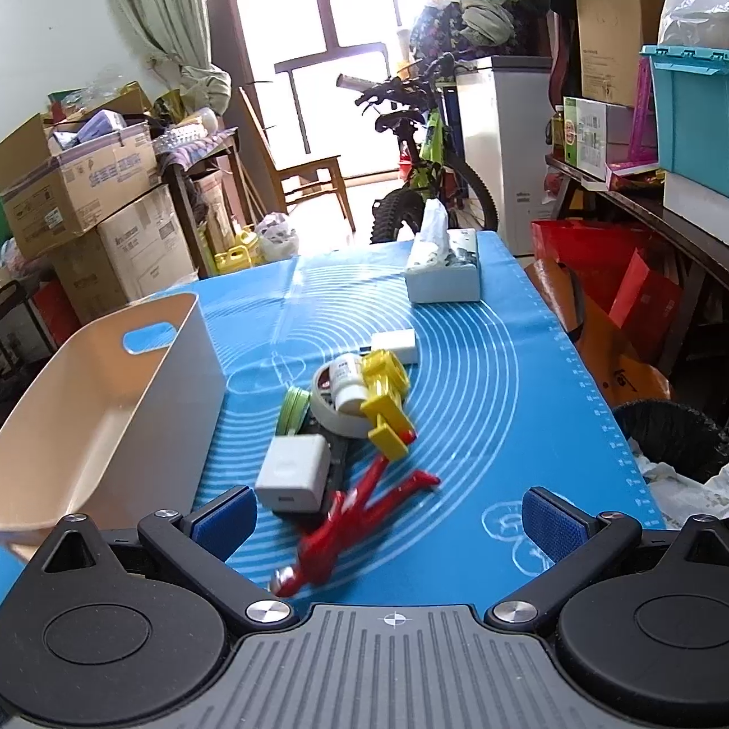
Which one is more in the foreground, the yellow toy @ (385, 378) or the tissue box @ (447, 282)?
the yellow toy

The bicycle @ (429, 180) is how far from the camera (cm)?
105.9 centimeters

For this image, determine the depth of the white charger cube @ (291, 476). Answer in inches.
10.9 inches

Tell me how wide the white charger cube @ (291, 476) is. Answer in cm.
4.8 centimeters

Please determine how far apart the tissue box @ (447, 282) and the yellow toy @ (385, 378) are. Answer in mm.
217 millimeters

